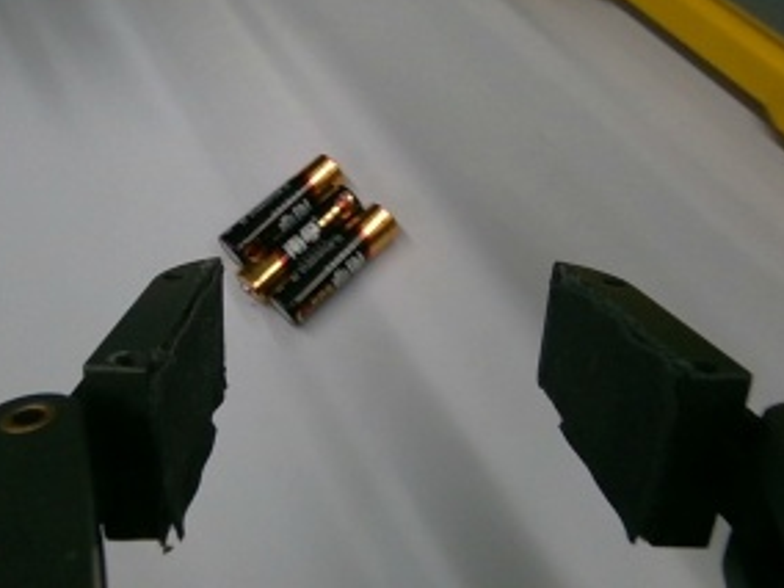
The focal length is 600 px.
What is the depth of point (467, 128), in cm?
23.5
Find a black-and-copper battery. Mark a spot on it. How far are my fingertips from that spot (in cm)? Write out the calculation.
Where the fingertips would meet: at (372, 291), depth ≈ 11.2 cm
Black-and-copper battery: at (280, 213), depth ≈ 20.8 cm
Forward = object depth - fingertip depth = 20.8 - 11.2 = 9.6 cm
Right of the fingertips ≈ -2.4 cm
Down from the fingertips ≈ -2.1 cm
Straight-line distance = √(forward² + right² + down²) = √(9.6² + (-2.4)² + (-2.1)²) = 10.1 cm
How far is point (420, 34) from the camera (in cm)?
26.1
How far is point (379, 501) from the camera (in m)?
0.175
